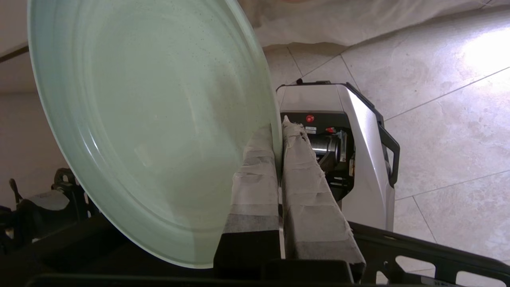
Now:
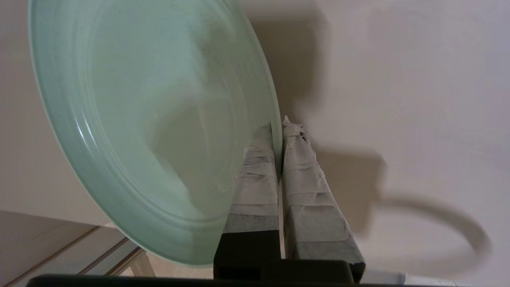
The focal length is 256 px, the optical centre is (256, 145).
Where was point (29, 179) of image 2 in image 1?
out of view
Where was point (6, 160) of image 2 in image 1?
out of view
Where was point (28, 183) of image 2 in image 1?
out of view
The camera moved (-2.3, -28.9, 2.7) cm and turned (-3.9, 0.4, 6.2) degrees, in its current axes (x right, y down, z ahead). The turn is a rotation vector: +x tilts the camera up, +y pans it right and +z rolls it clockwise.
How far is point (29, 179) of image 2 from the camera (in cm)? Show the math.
Same point in image 1: out of view, so can't triangulate
Depth: about 31.9 cm
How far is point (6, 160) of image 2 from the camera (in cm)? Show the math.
Same point in image 1: out of view, so can't triangulate
Depth: about 32.0 cm
